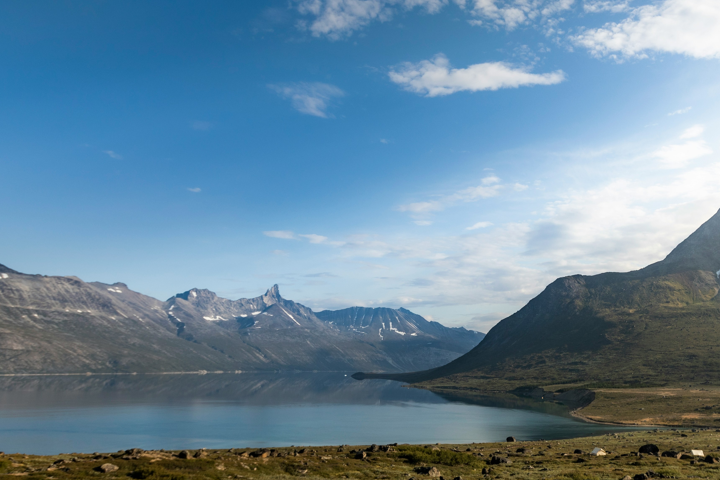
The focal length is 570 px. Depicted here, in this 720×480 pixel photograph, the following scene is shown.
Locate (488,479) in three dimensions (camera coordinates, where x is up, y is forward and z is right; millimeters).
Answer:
(-19060, 44828, 10886)

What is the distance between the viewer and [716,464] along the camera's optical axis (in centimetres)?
4585

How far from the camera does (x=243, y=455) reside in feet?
196

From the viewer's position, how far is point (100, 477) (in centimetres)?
4664

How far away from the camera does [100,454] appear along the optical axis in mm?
59461

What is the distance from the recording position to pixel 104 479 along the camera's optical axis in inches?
1807

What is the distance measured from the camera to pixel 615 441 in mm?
75363

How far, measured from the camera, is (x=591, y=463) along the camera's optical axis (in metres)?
51.3

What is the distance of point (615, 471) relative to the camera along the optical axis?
44055mm

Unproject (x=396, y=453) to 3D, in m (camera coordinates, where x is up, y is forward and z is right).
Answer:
(-22.18, 60.77, 5.00)

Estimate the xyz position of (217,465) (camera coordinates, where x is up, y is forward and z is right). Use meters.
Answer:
(-18.37, 51.68, -10.21)

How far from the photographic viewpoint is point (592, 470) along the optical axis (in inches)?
1796
